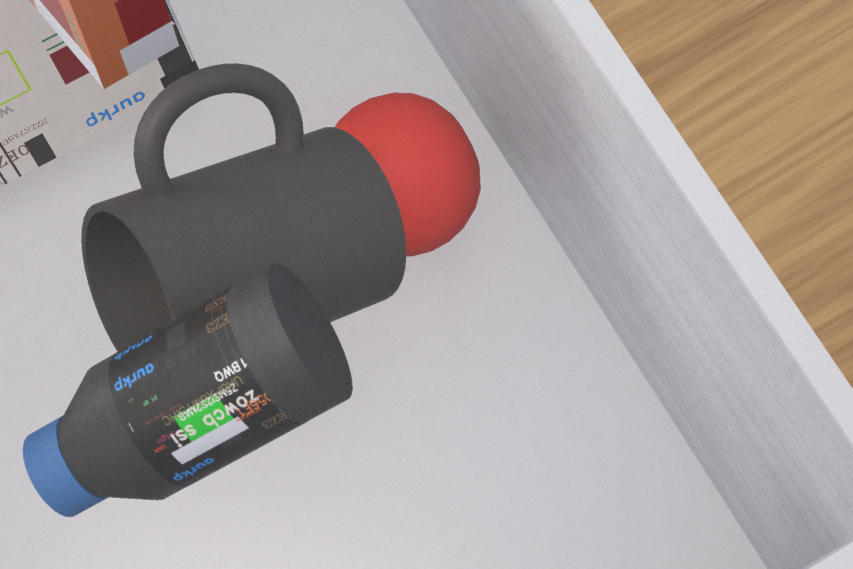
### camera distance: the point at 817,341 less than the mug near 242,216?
yes

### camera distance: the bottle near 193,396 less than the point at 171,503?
yes

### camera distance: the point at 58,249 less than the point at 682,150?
no

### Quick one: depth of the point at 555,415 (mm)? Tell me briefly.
Maybe 616 millimetres.

